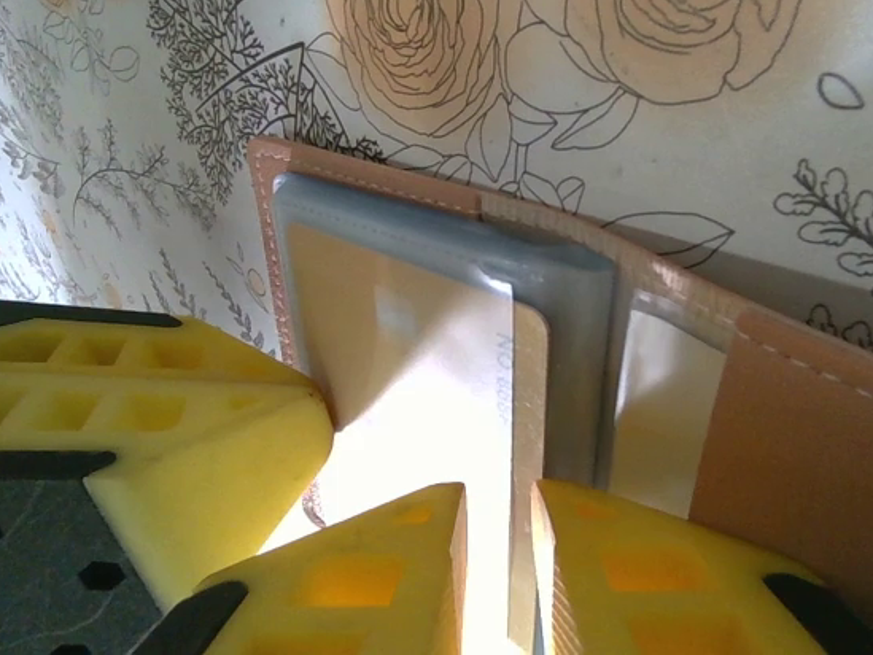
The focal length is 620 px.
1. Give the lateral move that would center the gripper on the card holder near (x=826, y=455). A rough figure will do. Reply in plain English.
In the left-right direction, the card holder near (x=826, y=455) is displaced from the claw by 0.04 meters right.
